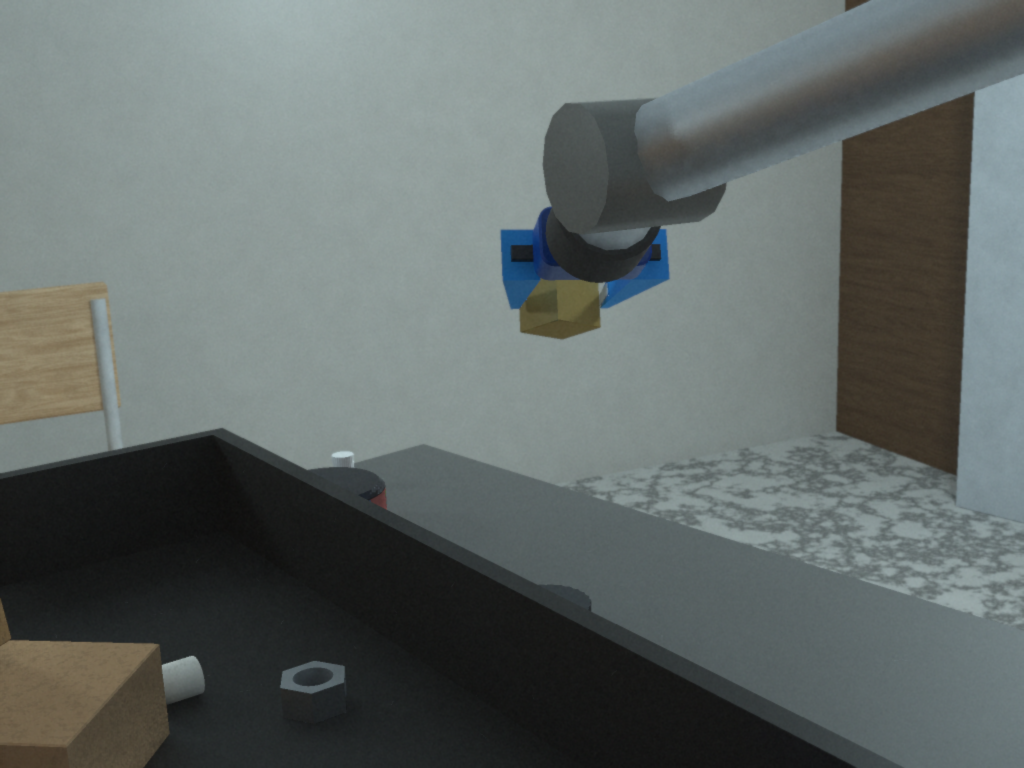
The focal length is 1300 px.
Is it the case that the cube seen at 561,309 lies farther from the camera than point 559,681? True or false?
True
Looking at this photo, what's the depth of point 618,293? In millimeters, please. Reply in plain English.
Estimated at 925 millimeters.
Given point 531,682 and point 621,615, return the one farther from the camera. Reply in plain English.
Point 621,615 lies farther out.
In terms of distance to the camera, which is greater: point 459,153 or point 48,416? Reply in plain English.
The farther one is point 459,153.
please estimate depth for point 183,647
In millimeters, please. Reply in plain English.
Depth: 746 millimeters.
